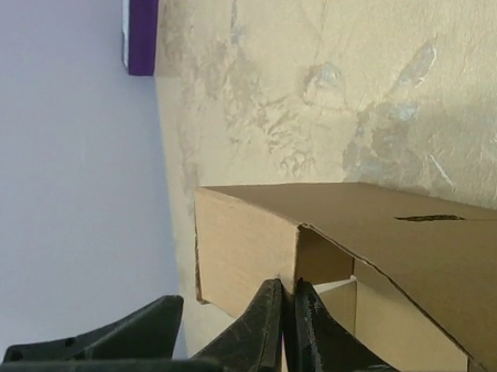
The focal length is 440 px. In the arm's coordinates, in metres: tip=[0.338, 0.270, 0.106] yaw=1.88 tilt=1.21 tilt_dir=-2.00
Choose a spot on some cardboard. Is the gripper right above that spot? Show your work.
Cardboard: pixel (460, 288)
Spot straight below the gripper: (478, 259)
Offset right in the image ~ 0.061 m (measured in the arm's xy plane; from this camera angle, the point appears left of the landing spot)
Offset up in the image ~ 0.016 m (measured in the arm's xy plane; from this camera angle, the point appears below the landing spot)
Image right, in the arm's axes = (cos(yaw), sin(yaw)) = (cos(1.88), sin(1.88)) = (-0.304, 0.953)
Image up, in the arm's axes = (-sin(yaw), cos(yaw)) = (-0.953, -0.304)
Move = offset right * image right + offset up * image up = 0.061 * (-0.304, 0.953) + 0.016 * (-0.953, -0.304) = (-0.034, 0.053) m
Target = tip + move = (0.338, 0.270) + (-0.034, 0.053) = (0.304, 0.323) m
Length of the move = sqrt((-0.034)**2 + 0.053**2) = 0.063 m
Lined up (within 0.02 m)? 0.063 >= 0.02, so no
